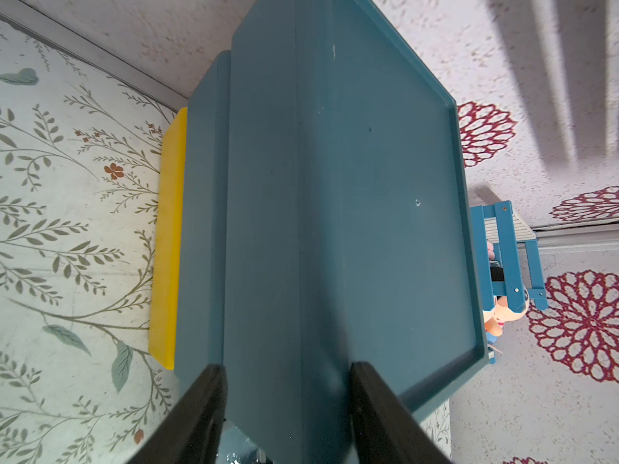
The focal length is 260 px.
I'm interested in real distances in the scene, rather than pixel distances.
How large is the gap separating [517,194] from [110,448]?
669mm

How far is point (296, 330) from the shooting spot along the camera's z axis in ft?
0.29

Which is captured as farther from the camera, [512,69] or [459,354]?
[512,69]

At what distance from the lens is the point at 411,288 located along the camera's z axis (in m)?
0.15

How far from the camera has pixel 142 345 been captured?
0.23 m

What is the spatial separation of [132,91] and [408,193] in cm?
28.1

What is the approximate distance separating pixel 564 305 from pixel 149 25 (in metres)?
0.94

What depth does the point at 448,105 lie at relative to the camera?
231 mm

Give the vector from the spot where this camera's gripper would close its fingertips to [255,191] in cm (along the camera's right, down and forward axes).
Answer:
(-2.0, -6.7, 2.6)

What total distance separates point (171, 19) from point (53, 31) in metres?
0.11

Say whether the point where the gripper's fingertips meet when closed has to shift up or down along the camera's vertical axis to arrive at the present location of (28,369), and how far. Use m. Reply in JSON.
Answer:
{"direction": "down", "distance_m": 0.047}

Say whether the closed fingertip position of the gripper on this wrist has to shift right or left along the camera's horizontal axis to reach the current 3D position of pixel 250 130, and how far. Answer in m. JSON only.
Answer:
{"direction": "left", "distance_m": 0.024}

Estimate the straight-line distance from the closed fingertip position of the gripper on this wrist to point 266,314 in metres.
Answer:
0.02

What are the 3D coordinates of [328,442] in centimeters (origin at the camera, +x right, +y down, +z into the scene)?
(0.5, 6.1, 8.1)

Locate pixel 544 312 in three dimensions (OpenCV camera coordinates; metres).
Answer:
(0.578, 0.187, 0.682)

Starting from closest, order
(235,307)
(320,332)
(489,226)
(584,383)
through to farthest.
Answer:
1. (320,332)
2. (235,307)
3. (489,226)
4. (584,383)

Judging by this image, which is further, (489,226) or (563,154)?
(489,226)

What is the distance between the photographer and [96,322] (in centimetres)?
21.0

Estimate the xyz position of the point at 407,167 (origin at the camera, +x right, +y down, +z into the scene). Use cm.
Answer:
(6.1, -3.8, 16.6)

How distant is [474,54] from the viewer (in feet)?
0.90

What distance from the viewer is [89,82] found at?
228mm

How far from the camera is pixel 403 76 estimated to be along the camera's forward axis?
0.587 feet

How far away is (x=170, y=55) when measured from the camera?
261 millimetres

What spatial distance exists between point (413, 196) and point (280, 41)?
0.365 ft

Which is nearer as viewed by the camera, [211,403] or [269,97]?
[211,403]

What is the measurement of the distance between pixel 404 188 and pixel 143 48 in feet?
0.94

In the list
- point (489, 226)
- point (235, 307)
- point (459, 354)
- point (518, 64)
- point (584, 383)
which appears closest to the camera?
point (235, 307)
